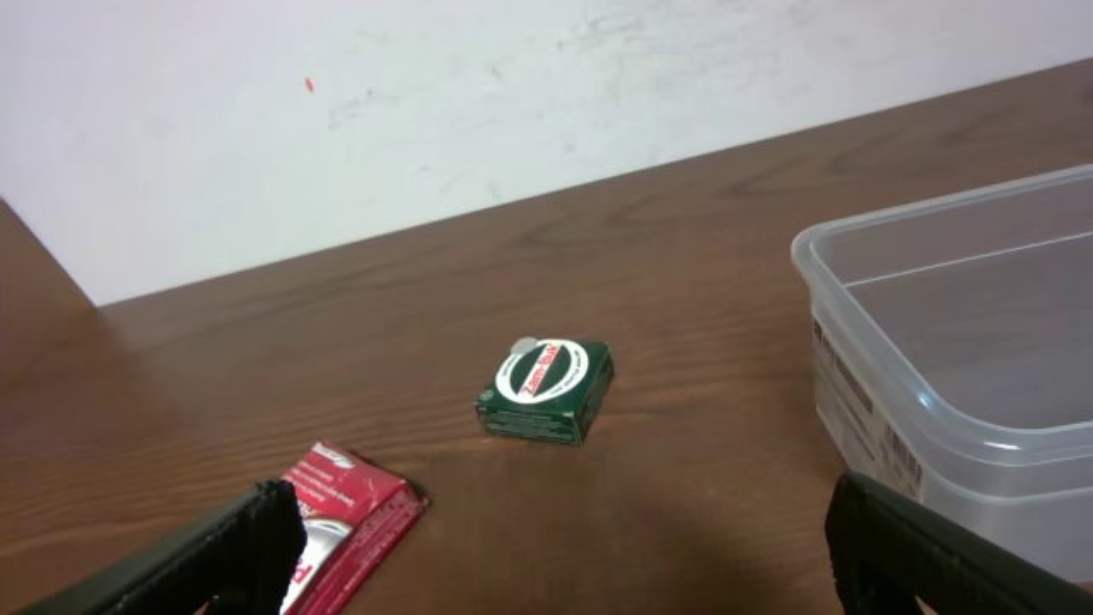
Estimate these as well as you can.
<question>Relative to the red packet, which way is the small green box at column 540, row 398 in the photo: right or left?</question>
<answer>right</answer>
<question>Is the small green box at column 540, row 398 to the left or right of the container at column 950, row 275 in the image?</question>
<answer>left</answer>
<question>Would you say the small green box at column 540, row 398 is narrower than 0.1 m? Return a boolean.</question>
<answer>true</answer>
